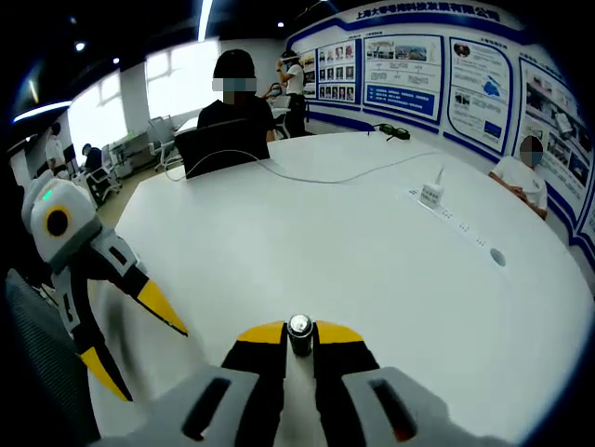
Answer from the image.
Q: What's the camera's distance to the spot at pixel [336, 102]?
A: 2735 mm
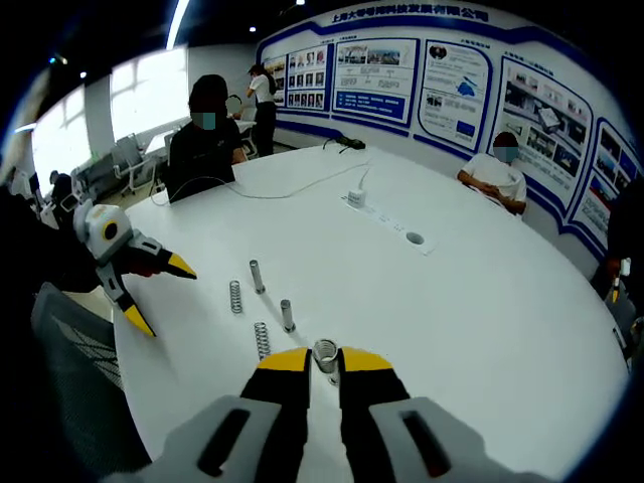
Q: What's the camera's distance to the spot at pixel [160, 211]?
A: 470 mm
